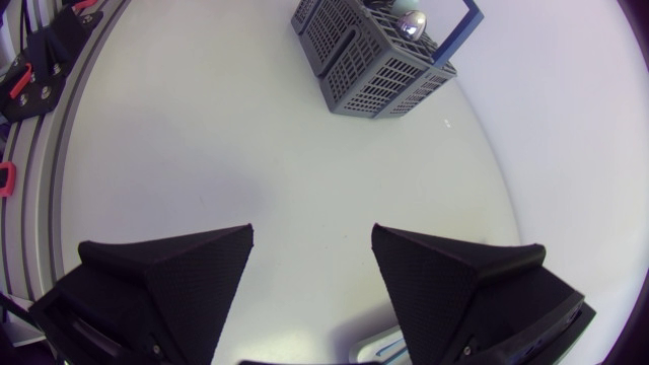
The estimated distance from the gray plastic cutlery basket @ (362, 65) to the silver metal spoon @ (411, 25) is 7.6 cm.
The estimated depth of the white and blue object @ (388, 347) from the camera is 18.1 cm.
